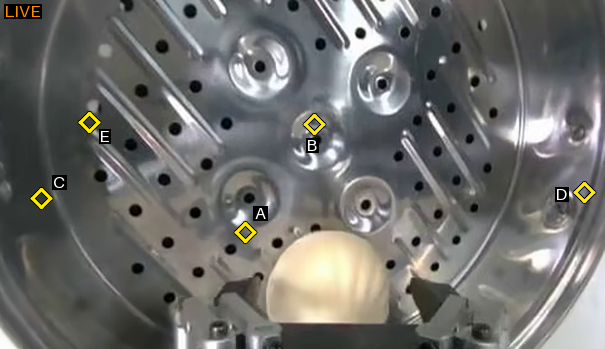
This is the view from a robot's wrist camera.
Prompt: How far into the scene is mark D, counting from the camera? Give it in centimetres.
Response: 21.0 centimetres

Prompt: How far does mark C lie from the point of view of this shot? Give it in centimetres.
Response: 18.3 centimetres

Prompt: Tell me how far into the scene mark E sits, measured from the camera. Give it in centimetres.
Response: 19.7 centimetres

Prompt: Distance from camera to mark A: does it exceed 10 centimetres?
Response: yes

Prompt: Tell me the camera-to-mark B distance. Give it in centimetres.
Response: 22.6 centimetres

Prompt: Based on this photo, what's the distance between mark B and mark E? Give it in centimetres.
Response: 11.4 centimetres

